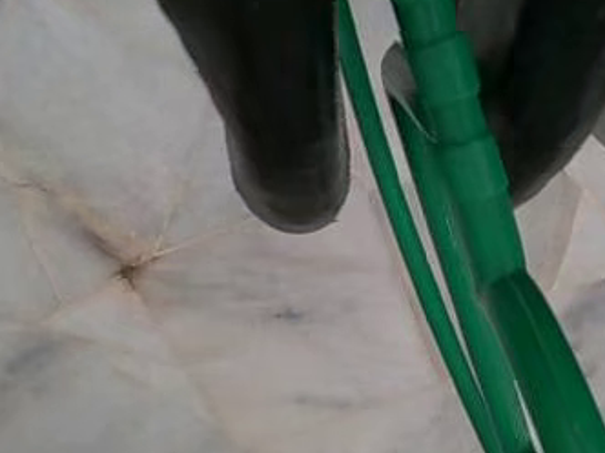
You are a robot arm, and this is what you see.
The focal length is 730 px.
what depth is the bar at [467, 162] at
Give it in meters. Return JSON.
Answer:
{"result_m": 0.073}
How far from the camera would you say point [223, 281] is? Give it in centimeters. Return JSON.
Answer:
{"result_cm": 92.5}
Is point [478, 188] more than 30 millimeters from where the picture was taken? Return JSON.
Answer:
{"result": true}
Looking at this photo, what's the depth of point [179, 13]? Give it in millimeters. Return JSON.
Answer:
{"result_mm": 62}
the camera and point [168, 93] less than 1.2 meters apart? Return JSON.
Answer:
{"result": true}
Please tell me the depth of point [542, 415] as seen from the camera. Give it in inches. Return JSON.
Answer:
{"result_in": 2.7}
